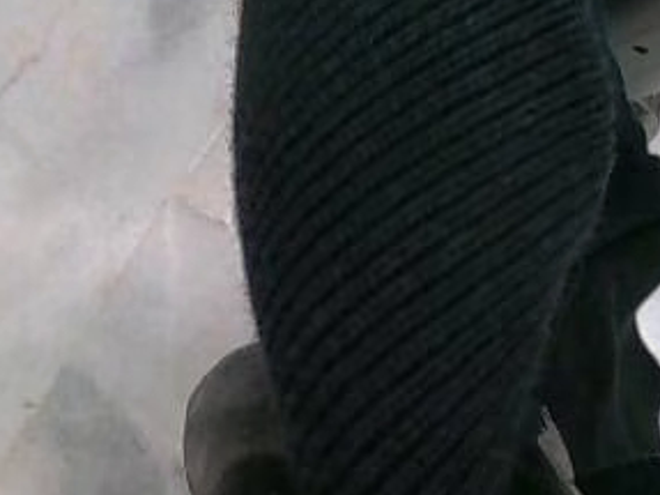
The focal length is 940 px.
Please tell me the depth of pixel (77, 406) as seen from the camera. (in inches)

approximately 31.1in

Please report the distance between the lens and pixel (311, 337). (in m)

approximately 0.059m

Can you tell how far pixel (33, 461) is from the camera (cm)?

approximately 77.6cm

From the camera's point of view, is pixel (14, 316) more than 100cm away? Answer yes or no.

no

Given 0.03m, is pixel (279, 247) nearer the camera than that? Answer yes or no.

no

